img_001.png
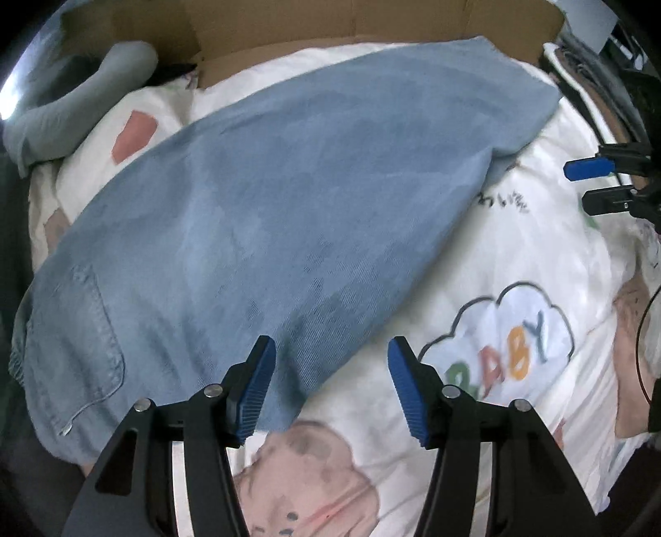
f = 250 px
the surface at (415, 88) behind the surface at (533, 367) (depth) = 7.3cm.
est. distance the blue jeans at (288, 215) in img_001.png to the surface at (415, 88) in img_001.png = 22.7cm.
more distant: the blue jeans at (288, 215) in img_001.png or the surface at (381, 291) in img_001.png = The blue jeans at (288, 215) in img_001.png.
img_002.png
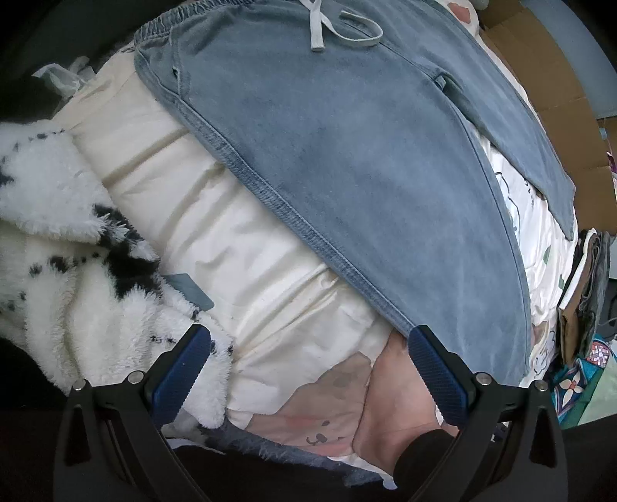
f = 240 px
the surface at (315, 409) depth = 24.0cm.
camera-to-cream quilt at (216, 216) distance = 20.1cm.
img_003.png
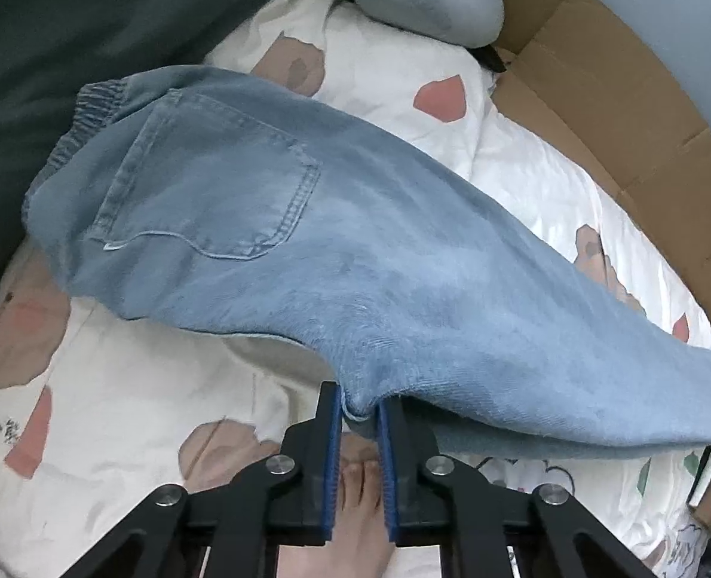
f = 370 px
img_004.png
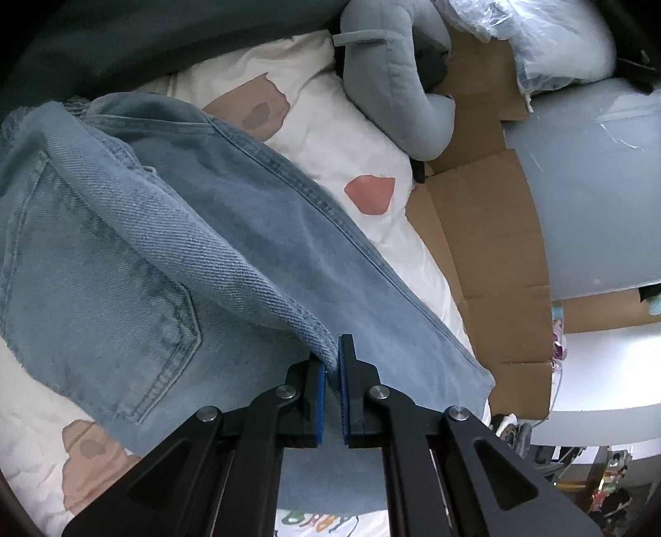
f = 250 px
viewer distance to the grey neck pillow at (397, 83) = 21.7cm.
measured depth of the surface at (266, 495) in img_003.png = 6.6cm.
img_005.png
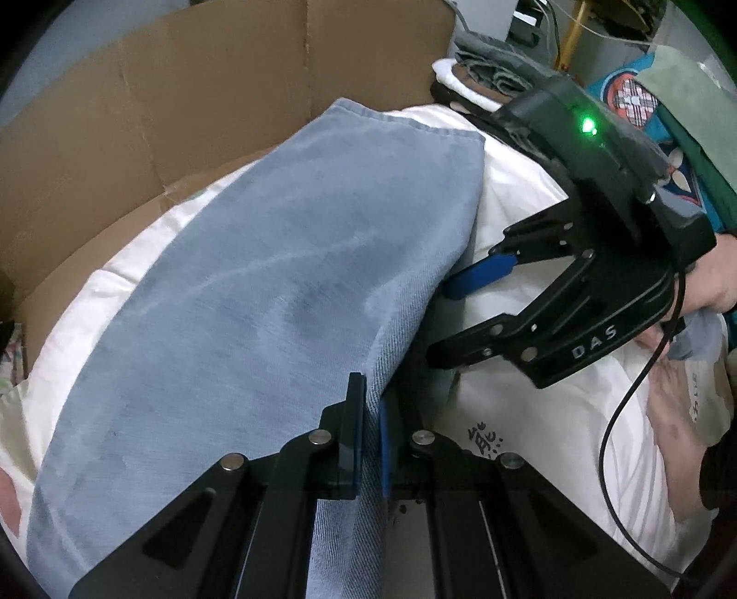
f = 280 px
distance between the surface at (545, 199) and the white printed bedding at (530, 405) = 23.0cm.
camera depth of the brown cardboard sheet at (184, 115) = 21.6cm.
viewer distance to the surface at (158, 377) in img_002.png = 6.5cm.
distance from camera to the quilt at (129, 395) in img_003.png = 24.8cm.
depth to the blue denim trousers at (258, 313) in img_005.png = 17.0cm.
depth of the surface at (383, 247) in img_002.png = 22.9cm.
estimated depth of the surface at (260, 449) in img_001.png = 16.7cm.
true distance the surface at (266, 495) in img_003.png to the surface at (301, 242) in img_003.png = 15.3cm.
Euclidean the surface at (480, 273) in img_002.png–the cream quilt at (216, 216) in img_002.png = 33.5cm.
